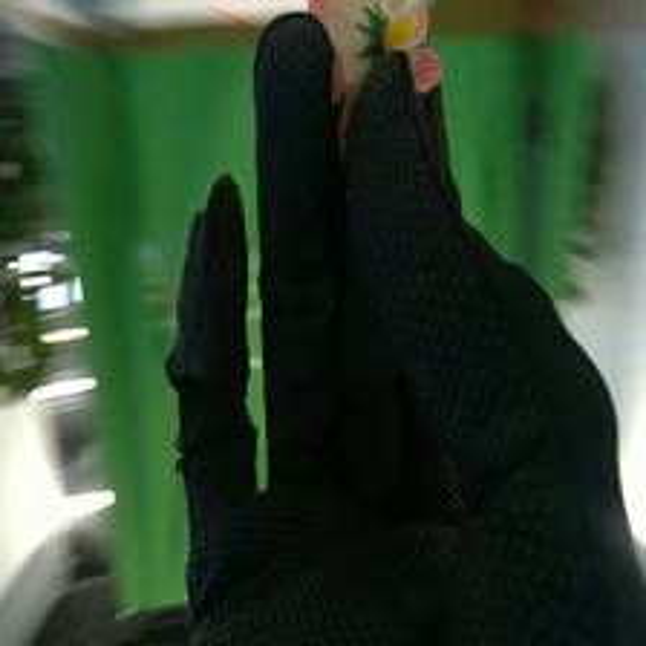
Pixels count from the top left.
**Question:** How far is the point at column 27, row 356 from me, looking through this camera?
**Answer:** I'd say 2.15 meters.

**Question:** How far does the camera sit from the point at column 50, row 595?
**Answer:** Estimated at 2.63 meters.

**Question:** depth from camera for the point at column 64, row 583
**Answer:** It's 2.78 meters away.

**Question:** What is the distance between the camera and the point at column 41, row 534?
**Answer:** Depth: 2.60 meters.

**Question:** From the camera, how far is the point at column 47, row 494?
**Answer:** It's about 2.69 meters away.

